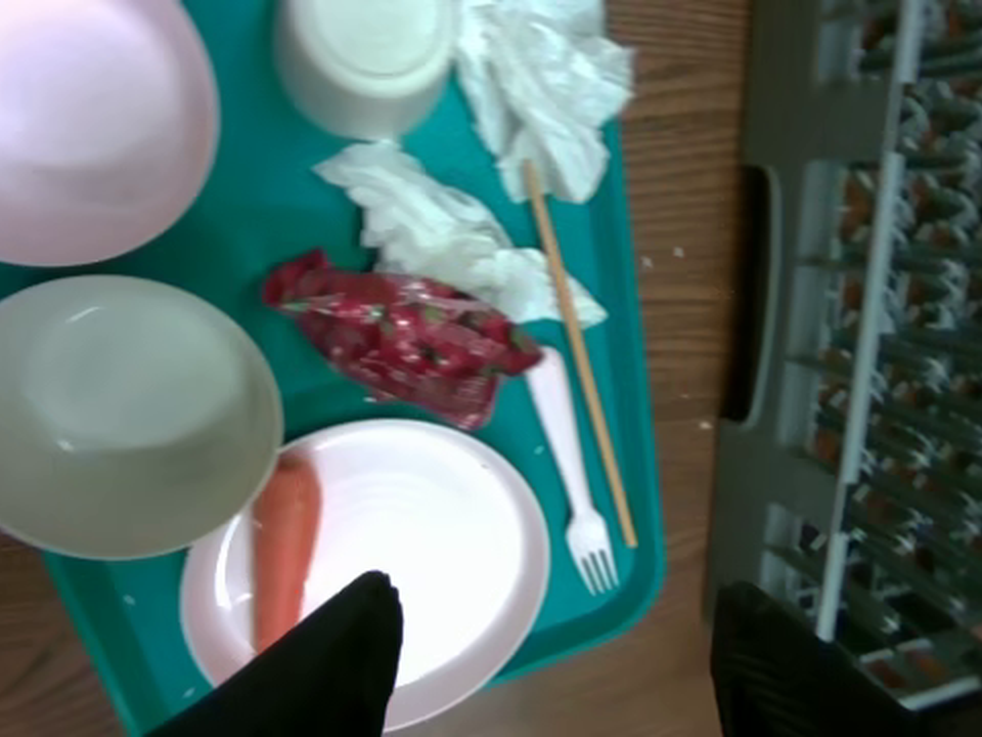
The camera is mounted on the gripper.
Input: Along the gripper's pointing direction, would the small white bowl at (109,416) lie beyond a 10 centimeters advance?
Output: Yes
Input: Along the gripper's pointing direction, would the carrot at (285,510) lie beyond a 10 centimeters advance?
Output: Yes
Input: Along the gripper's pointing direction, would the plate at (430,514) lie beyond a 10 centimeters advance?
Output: Yes
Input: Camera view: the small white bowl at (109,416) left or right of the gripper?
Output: left
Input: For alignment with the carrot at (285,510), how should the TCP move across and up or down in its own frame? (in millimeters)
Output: left 129; down 126
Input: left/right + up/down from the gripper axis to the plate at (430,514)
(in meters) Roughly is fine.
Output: left 0.07; down 0.16
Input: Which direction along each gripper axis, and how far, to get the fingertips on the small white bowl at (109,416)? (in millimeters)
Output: left 203; down 78; forward 187
